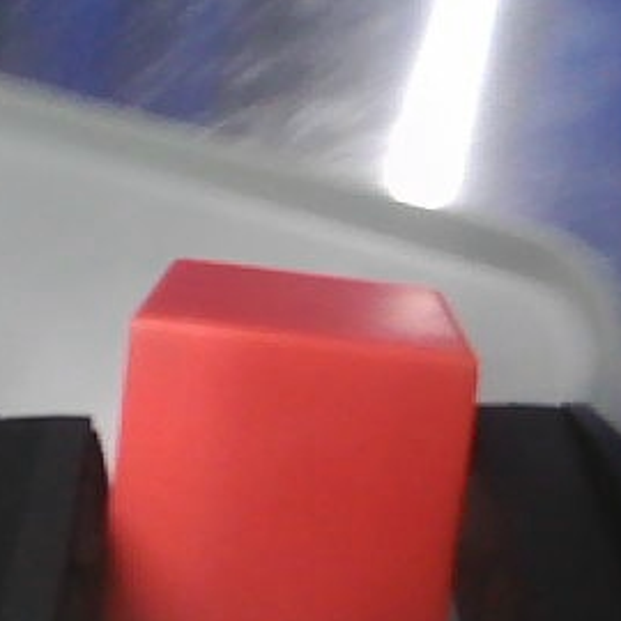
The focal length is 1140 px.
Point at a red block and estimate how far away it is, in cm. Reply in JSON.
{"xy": [295, 426], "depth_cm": 10.3}
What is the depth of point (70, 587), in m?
0.092
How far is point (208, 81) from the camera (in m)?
0.357
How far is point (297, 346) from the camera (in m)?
0.102
